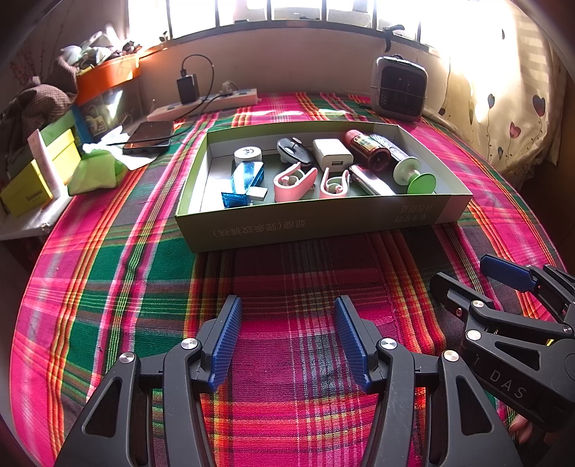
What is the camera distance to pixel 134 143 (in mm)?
240

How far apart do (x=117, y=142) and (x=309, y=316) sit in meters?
0.347

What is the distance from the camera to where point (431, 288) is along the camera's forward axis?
0.415 ft

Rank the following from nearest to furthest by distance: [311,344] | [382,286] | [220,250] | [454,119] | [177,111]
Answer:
[311,344] → [382,286] → [220,250] → [177,111] → [454,119]

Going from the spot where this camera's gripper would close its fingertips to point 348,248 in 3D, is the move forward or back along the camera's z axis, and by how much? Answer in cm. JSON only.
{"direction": "forward", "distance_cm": 2.1}

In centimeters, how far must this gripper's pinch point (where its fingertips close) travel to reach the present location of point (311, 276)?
2.3

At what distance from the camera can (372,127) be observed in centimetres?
23.1

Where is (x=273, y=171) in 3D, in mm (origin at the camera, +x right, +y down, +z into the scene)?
(-13, -71, 210)

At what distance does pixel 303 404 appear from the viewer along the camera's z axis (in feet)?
0.292

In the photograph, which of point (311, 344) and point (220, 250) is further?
point (220, 250)

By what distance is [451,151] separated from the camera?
11.12 inches

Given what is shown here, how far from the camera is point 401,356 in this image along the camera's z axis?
0.064 m

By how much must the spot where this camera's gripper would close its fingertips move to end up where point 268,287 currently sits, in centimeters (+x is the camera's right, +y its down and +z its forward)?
(-1.1, -0.8, 0.3)

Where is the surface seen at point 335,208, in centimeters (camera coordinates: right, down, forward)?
(3.0, -2.2, 13.3)

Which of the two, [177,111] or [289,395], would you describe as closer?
[289,395]

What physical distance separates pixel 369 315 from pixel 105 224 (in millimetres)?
253

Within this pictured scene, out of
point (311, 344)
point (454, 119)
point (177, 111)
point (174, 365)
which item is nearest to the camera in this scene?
point (174, 365)

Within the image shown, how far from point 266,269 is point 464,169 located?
13.00 inches

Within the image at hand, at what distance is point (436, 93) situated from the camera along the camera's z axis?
1.386ft

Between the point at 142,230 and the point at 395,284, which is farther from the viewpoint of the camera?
the point at 142,230

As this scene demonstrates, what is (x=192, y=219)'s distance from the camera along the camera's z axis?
0.123m

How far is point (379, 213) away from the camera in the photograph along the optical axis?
0.143 metres

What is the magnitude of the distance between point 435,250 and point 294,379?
14.2cm

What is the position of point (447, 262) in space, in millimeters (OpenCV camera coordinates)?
(127, 15, 141)

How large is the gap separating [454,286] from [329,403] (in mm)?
99

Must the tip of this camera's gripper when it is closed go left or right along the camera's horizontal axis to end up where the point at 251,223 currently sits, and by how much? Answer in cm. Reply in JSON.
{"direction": "left", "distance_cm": 2.1}

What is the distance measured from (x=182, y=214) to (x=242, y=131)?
0.146m
